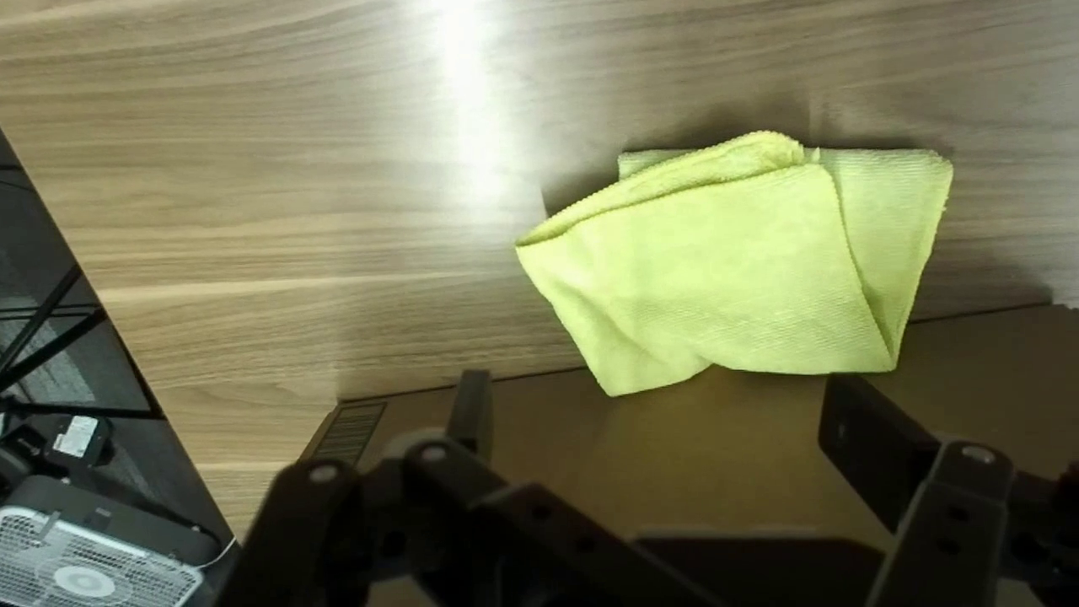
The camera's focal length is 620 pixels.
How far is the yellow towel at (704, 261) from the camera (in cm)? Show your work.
True size ≈ 20.6 cm
Endpoints: (530, 277), (931, 241)
Size in the image = √((931 - 530)² + (277 - 241)²) = 403 px
Depth = focal length × true size / size in the image = 620 × 20.6 / 403 = 31.7 cm
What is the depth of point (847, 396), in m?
0.148
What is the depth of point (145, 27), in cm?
33.3
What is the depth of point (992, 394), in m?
0.295
